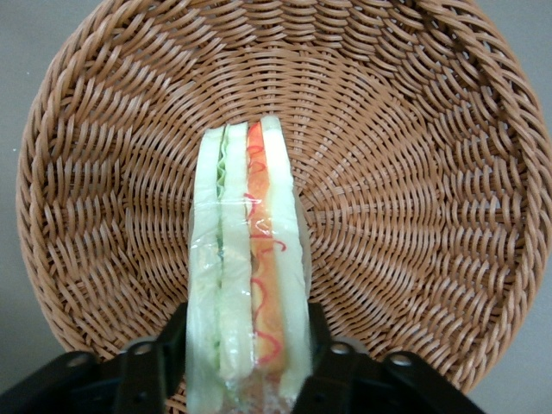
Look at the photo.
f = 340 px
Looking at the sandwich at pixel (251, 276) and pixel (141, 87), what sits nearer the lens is the sandwich at pixel (251, 276).
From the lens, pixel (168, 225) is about 22.8 centimeters away.
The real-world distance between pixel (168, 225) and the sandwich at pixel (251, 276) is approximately 11.1 centimeters.
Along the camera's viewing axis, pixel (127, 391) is 8.8 centimeters out.
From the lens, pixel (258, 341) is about 13.1 centimeters away.
